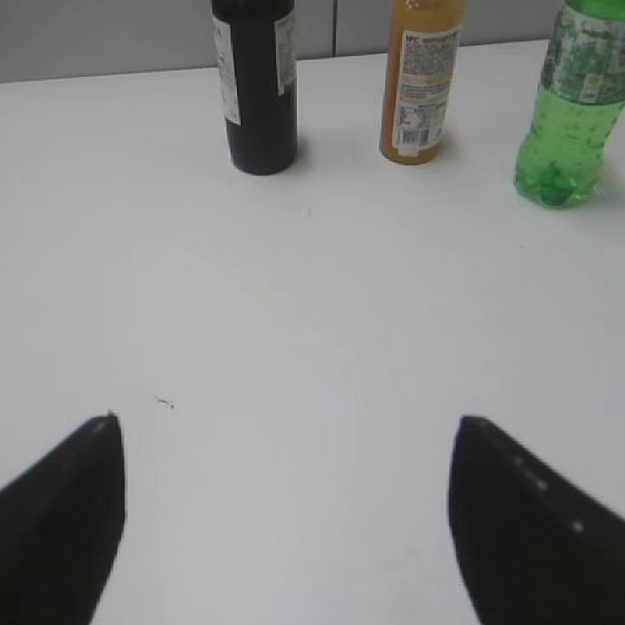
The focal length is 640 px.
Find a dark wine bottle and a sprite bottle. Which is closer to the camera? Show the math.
Dark wine bottle: at (253, 29), depth ≈ 45.0 cm
Sprite bottle: at (600, 42), depth ≈ 38.5 cm
Compare the depths: 38.5 < 45.0
Answer: sprite bottle
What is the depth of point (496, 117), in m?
0.580
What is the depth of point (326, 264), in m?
0.464
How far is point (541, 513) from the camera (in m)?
0.085
